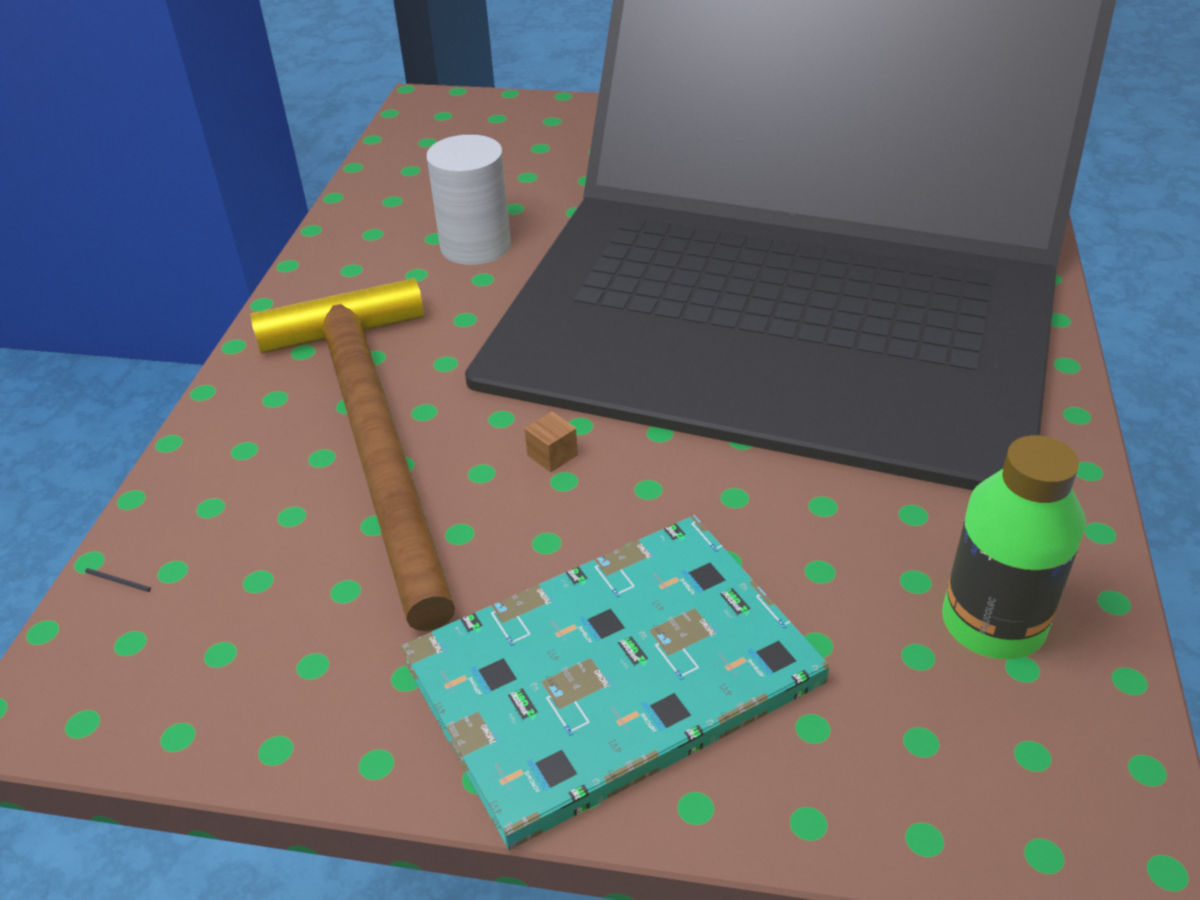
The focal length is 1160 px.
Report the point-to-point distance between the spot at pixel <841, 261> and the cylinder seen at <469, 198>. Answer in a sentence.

In the real scene, the spot at pixel <841, 261> and the cylinder seen at <469, 198> are separated by 26.2 cm, point to point.

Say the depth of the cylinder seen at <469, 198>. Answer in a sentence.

The cylinder seen at <469, 198> has a depth from the camera of 80.3 cm.

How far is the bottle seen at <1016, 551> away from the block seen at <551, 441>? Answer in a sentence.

The block seen at <551, 441> lies at a distance from the bottle seen at <1016, 551> of about 26.3 cm.

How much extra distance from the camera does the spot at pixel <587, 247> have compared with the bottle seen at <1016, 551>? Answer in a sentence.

Behind the bottle seen at <1016, 551>, at a greater camera distance, sits the spot at pixel <587, 247>, by 31.4 cm.

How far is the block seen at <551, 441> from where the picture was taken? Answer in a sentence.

The block seen at <551, 441> is at a depth of 66.1 cm.

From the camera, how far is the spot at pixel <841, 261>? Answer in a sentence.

The camera is separated from the spot at pixel <841, 261> by 80.2 cm.

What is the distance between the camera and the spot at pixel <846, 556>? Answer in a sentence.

Seen from the camera, the spot at pixel <846, 556> lies at a depth of 61.6 cm.

